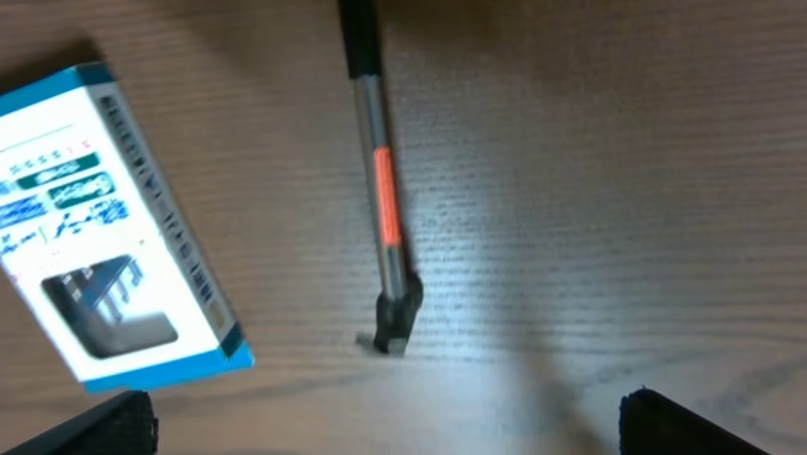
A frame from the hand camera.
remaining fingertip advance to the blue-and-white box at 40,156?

Roughly 11 centimetres ahead of the tips.

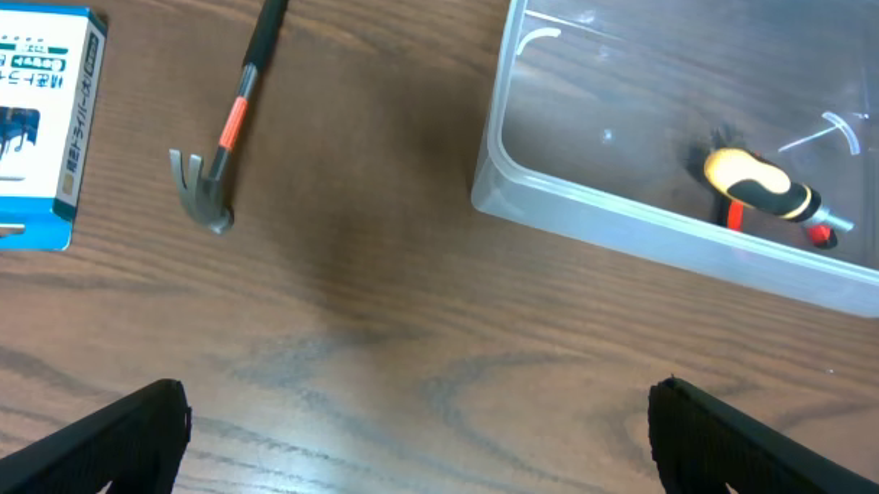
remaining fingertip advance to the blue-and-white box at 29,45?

Roughly 23 centimetres ahead of the tips.

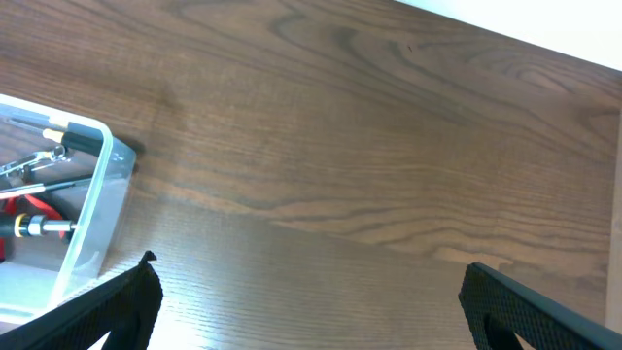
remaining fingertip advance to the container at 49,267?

Roughly 21 centimetres ahead of the tips.

